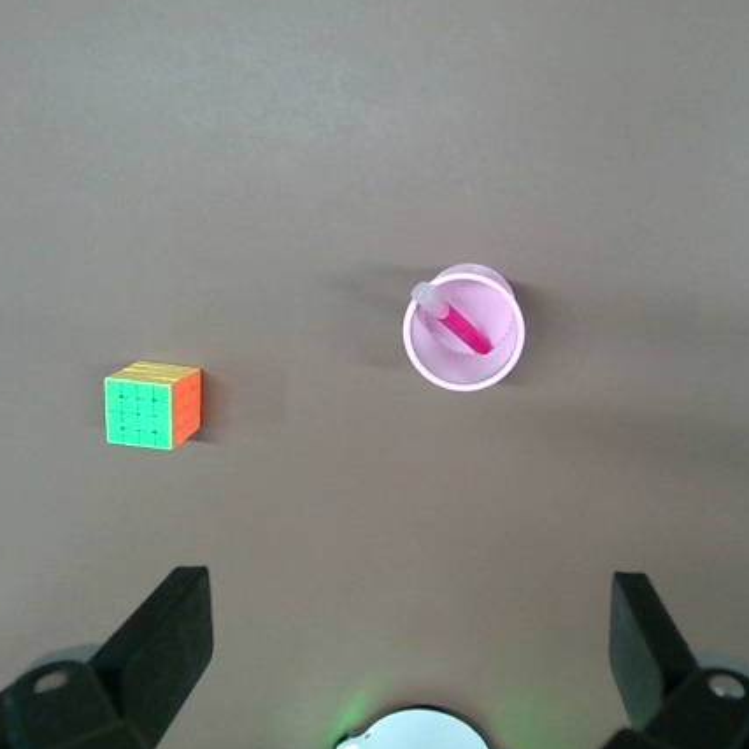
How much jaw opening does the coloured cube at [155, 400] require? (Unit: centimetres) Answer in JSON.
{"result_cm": 7.8}
